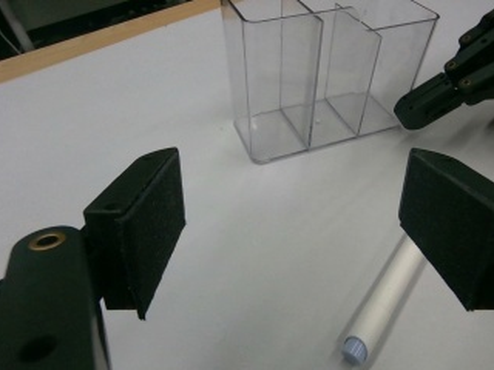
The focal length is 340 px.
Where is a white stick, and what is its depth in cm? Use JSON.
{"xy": [378, 312], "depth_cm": 15.7}
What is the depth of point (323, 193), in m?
0.223
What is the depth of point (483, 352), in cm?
15.4
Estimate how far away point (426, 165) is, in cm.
9.6
